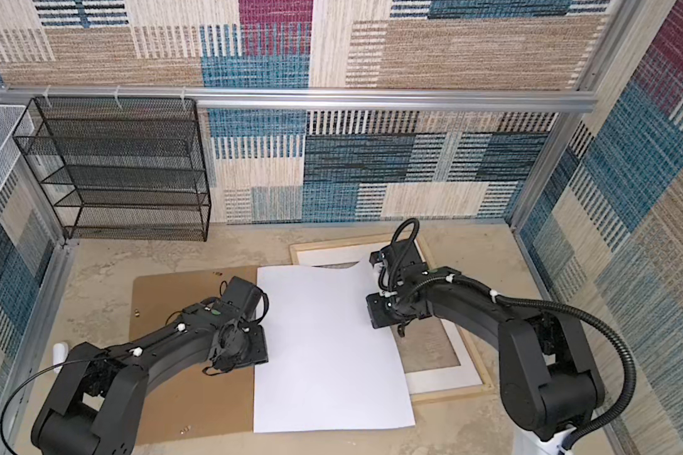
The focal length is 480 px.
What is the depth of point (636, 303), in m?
0.875
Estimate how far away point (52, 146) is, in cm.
101.8
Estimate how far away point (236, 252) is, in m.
1.190
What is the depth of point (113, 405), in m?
0.490
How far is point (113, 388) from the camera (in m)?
0.494
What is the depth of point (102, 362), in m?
0.530
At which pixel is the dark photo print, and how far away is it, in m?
(327, 369), 0.957 m
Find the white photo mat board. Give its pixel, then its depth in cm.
(422, 381), 97.1 cm
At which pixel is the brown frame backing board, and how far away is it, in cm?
(161, 293), 113.1 cm
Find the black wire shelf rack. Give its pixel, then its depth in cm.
(112, 167), 112.6 cm
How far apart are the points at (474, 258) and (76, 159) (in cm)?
97.7
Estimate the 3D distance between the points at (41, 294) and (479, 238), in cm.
111.0
